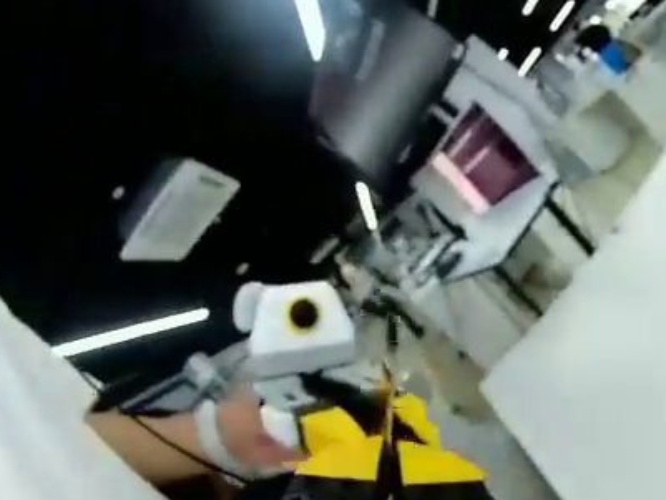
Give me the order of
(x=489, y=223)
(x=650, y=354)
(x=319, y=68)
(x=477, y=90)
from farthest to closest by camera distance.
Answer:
(x=477, y=90) > (x=319, y=68) > (x=489, y=223) > (x=650, y=354)

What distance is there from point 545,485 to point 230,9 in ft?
8.286

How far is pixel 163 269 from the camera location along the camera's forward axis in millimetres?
3449

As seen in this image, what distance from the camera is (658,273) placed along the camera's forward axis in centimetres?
29.4

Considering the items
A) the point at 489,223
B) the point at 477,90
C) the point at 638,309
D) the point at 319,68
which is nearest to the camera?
the point at 638,309

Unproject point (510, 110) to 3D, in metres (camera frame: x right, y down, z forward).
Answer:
(2.027, -1.706, 3.551)

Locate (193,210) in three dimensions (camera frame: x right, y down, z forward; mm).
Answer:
(-1119, -329, 2651)

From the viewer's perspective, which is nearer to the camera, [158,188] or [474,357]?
[474,357]

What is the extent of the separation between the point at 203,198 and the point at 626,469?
9.378ft

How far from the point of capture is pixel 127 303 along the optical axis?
3265mm

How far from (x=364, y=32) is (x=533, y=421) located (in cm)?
78.8

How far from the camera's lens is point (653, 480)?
0.126 m

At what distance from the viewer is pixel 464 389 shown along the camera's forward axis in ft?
6.816

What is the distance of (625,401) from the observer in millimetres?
217

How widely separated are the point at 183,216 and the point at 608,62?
3.610m

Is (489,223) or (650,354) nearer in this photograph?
(650,354)

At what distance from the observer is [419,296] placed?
6.200ft

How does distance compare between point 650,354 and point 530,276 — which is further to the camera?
point 530,276

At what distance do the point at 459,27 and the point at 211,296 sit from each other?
4920mm

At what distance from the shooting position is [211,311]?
16.258 feet

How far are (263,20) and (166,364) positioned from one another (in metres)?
4.816

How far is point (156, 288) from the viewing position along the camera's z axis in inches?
139.88

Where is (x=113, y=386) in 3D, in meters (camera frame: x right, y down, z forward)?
(-3.095, 1.750, 3.903)
